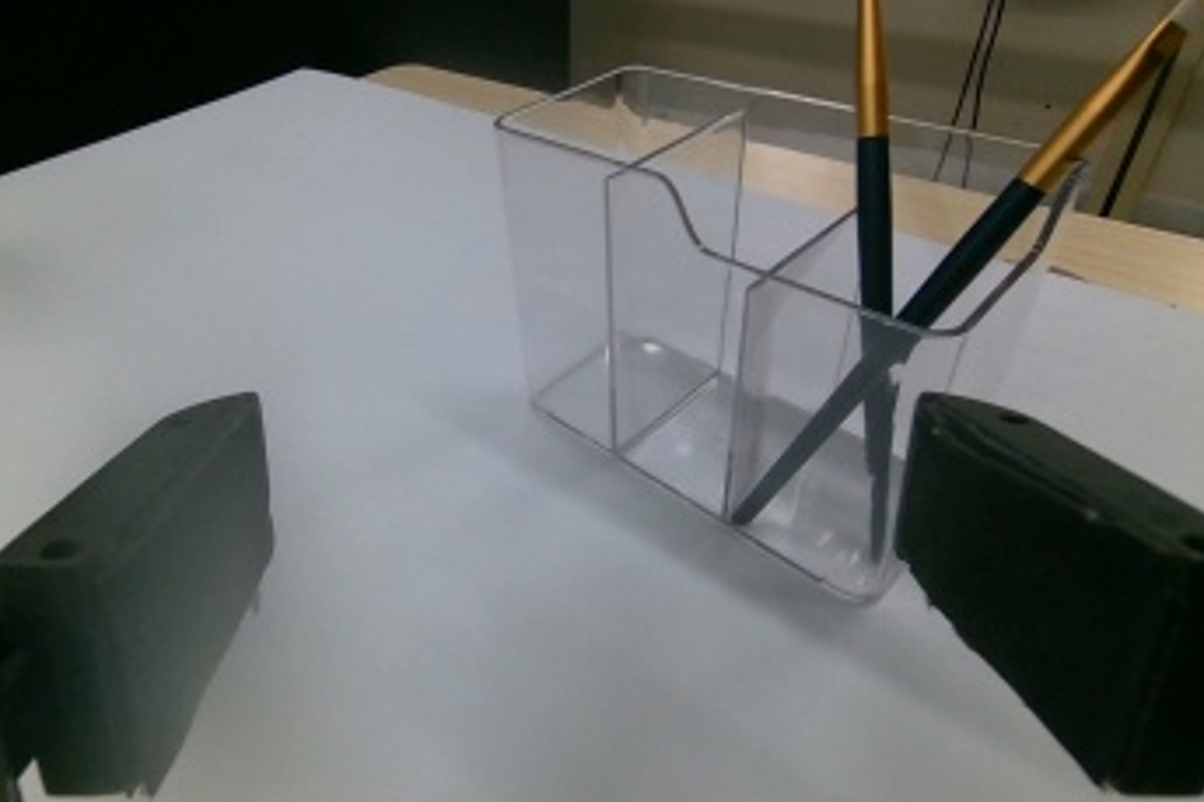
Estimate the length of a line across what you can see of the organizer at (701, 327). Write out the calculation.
Physical size: about 11.3 cm
Edge pixels: (658, 482), (807, 101)
Size in pixels = sqrt((807 - 658)^2 + (482 - 101)^2) = 409 px
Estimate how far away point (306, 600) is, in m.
0.213
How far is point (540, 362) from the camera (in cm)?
24.7
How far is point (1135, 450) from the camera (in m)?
0.224
